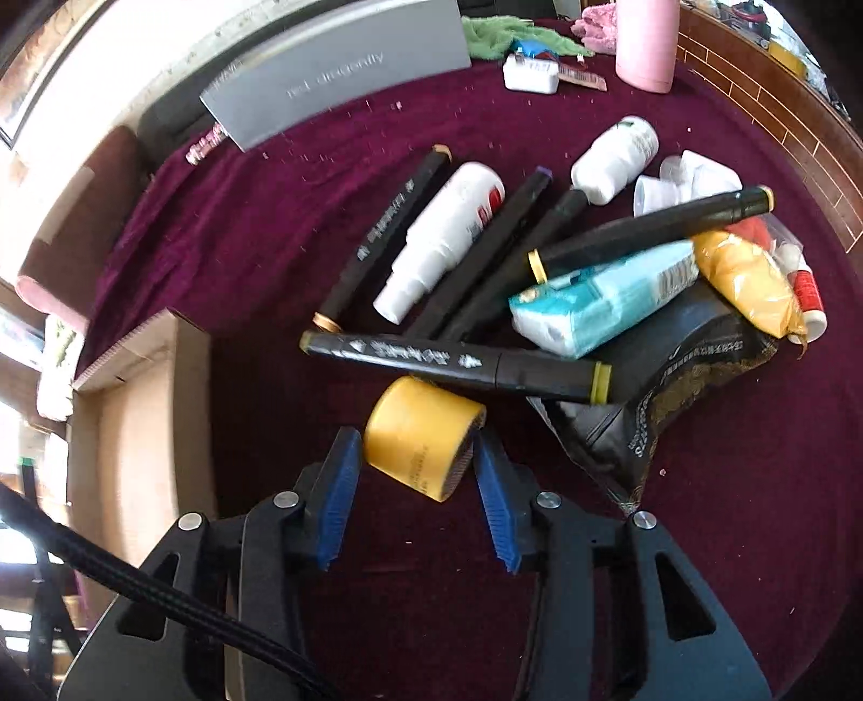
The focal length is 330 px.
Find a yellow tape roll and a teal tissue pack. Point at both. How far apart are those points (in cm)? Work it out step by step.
Yellow tape roll: pixel (420, 429), depth ~ 10.6 cm
Teal tissue pack: pixel (570, 315), depth ~ 10.2 cm
Offset across the image ~ 6.2 cm
Depth offset = 10.6 - 10.2 = 0.4 cm
Distance = sqrt(offset across the image**2 + depth offset**2) = sqrt(6.2**2 + 0.4**2) = 6.2 cm
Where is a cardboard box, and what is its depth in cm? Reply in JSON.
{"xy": [139, 424], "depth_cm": 19.0}
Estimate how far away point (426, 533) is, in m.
0.127
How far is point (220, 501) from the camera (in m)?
0.155
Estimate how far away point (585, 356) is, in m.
0.107
